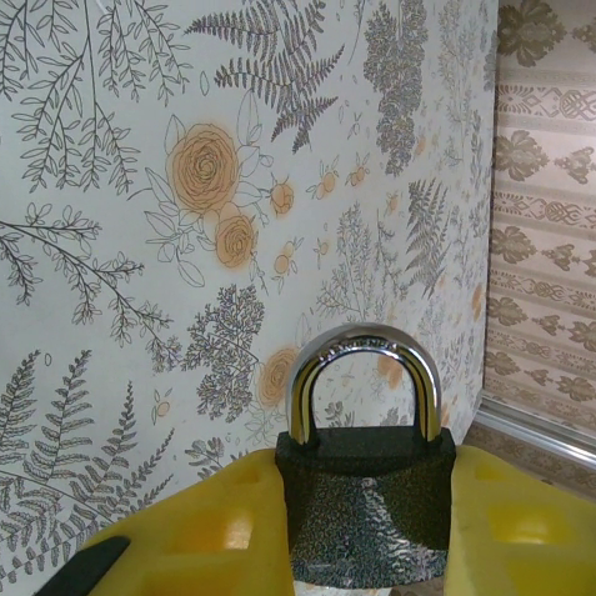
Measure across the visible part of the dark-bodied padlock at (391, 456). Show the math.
Real size ≈ 3.3 cm
Edge pixels: (275, 456), (455, 456)
Apparent size = 455 − 275 = 180 px
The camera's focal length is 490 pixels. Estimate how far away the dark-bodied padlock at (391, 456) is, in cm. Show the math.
Distance from the camera = focal length × real size / apparent size = 490 × 3.3 / 180 = 9.0 cm
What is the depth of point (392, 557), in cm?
8.9
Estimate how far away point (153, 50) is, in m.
0.181
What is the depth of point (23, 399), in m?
0.176
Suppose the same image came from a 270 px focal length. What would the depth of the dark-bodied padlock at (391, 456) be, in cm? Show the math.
Distance from the camera = focal length × real size / apparent size = 270 × 3.3 / 180 = 5.0 cm
